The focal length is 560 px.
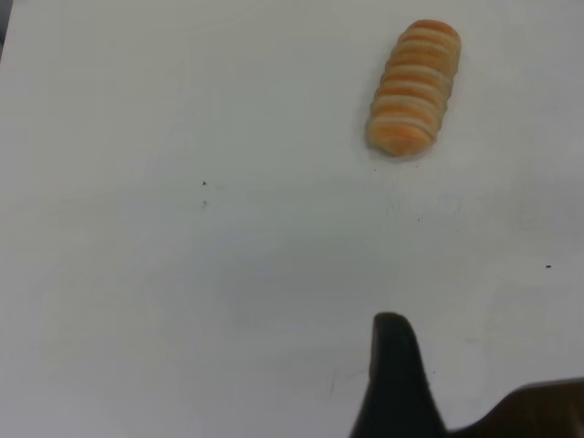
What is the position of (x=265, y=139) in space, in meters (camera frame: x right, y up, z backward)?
(-0.030, 0.082, -0.525)

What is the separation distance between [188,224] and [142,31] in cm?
24.5

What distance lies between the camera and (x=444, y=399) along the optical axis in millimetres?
399

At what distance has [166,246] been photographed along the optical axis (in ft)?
1.553

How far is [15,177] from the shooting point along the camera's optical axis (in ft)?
1.687

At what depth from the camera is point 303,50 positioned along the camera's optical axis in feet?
1.890

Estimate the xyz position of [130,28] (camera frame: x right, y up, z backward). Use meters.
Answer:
(-0.178, 0.210, -0.600)

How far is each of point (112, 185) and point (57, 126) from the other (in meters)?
0.094

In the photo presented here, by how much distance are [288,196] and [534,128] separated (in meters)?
0.232

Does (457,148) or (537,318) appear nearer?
(537,318)

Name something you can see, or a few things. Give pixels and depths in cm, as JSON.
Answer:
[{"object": "bread", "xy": [412, 87], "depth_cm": 49.3}]

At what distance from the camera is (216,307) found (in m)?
0.444

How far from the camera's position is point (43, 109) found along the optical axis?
552 millimetres

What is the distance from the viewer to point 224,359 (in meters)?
0.424

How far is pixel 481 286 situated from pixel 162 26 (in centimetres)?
42.0

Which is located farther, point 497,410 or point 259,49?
point 259,49

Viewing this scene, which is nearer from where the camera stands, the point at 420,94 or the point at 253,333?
the point at 253,333

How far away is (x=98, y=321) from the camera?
1.457 feet
